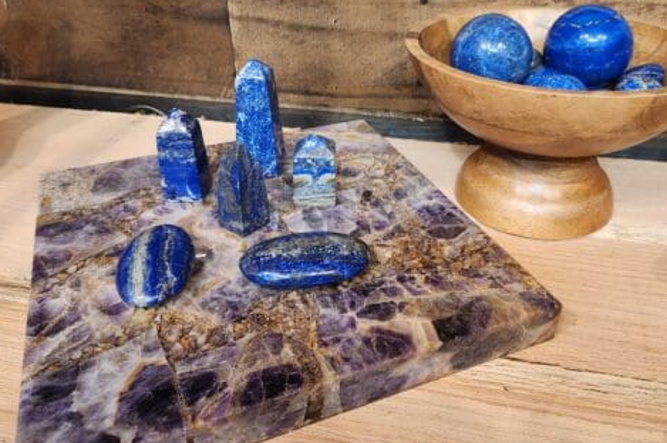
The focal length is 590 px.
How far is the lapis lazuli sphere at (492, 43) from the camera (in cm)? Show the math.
Opposite edges: (450, 50), (534, 50)
Real span ≈ 8.6 cm
Span in the image = 534 - 450 = 84 px
Distance = focal length · real span / span in the image = 590 · 8.6 / 84 = 60.4 cm
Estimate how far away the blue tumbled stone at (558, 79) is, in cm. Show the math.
Opposite edges: (526, 77), (586, 88)
Real span ≈ 6.0 cm
Span in the image = √((586 - 526)² + (88 - 77)²) = 61 px
Distance = focal length · real span / span in the image = 590 · 6.0 / 61 = 58.0 cm
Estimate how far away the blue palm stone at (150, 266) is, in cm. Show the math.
Opposite edges: (155, 225), (155, 306)
Real span ≈ 7.1 cm
Span in the image = 306 - 225 = 81 px
Distance = focal length · real span / span in the image = 590 · 7.1 / 81 = 51.7 cm
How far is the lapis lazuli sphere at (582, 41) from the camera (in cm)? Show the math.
Opposite edges: (543, 46), (633, 46)
Real span ≈ 9.2 cm
Span in the image = 633 - 543 = 90 px
Distance = focal length · real span / span in the image = 590 · 9.2 / 90 = 60.3 cm
